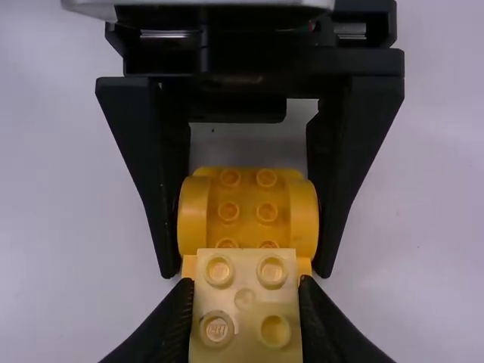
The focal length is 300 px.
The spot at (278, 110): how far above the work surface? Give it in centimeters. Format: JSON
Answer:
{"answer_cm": 2.7}
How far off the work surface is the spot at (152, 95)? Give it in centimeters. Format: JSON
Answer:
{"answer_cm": 6.5}
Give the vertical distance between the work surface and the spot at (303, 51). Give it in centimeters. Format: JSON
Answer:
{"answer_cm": 7.3}
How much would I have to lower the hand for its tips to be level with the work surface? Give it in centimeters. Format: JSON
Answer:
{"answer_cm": 3.7}
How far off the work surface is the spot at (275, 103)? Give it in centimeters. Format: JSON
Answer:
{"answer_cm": 3.0}
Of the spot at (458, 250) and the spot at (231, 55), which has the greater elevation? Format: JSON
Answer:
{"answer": "spot at (231, 55)"}
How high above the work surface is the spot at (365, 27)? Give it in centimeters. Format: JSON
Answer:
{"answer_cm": 7.1}
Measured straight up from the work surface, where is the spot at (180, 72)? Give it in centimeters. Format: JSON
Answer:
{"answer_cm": 6.6}
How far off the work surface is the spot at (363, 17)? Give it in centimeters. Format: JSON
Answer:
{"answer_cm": 7.4}
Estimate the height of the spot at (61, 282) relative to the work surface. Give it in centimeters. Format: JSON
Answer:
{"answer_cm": 0.0}
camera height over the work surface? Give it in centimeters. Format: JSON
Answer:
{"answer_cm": 13.8}
